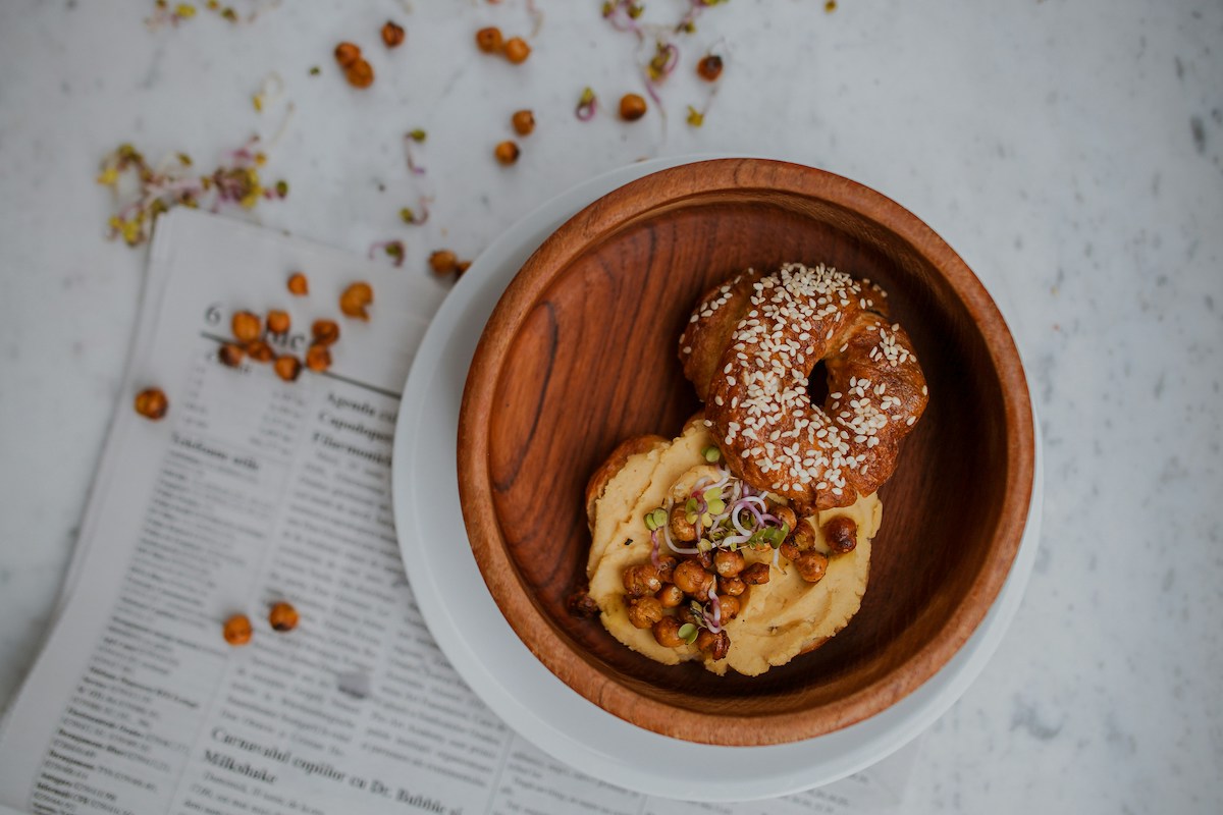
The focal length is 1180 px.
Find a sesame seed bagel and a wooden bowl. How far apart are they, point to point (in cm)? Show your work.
Sesame seed bagel: pixel (776, 373), depth ≈ 40.1 cm
Wooden bowl: pixel (635, 384), depth ≈ 43.4 cm
Gap across the image ≈ 4.7 cm
Depth gap = 43.4 - 40.1 = 3.3 cm
Distance = √(gap across the image² + depth gap²) = √(4.7² + 3.3²) = 5.7 cm
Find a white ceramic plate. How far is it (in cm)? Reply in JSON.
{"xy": [507, 651], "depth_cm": 45.1}
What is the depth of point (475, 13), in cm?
49.4
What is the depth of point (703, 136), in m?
0.49
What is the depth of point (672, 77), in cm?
49.2
